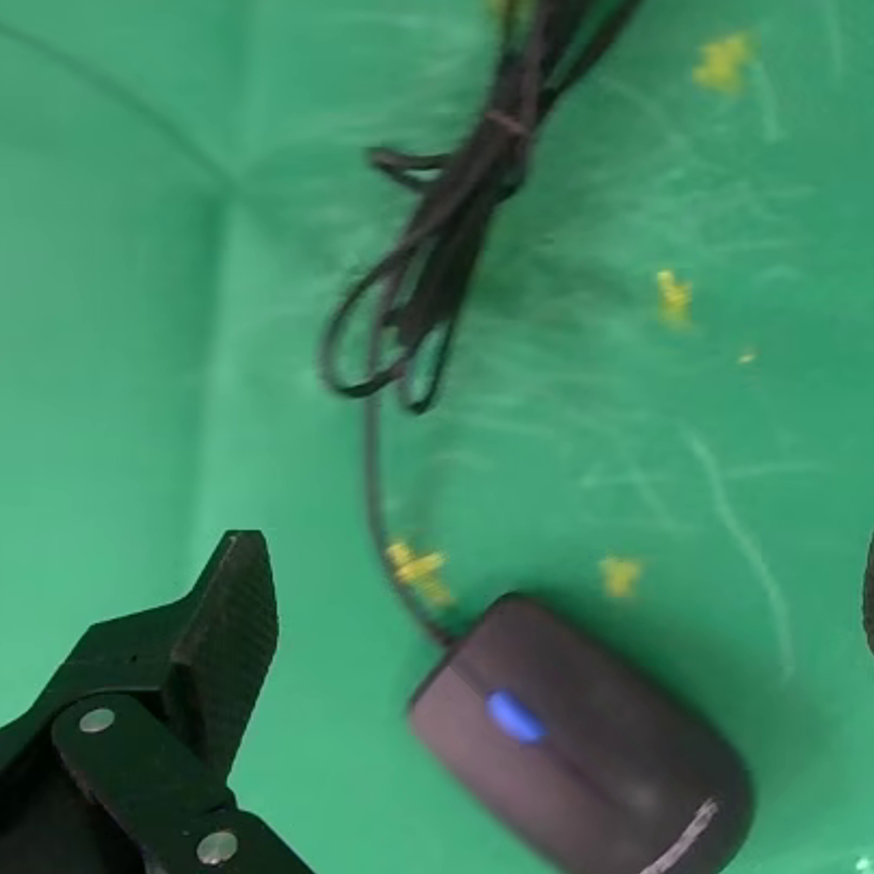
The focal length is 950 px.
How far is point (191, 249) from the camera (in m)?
0.222
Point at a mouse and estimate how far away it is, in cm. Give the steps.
Pixel: (583, 740)
Edge pixels: (522, 839), (650, 679)
Size in pixels = sqrt((650 - 522)**2 + (839 - 679)**2) = 205 px
Actual size ~ 5.7 cm
Distance = focal length * actual size / size in pixels = 950 * 5.7 / 205 = 26.4 cm
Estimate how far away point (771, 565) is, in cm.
26.7
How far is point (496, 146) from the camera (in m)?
0.217
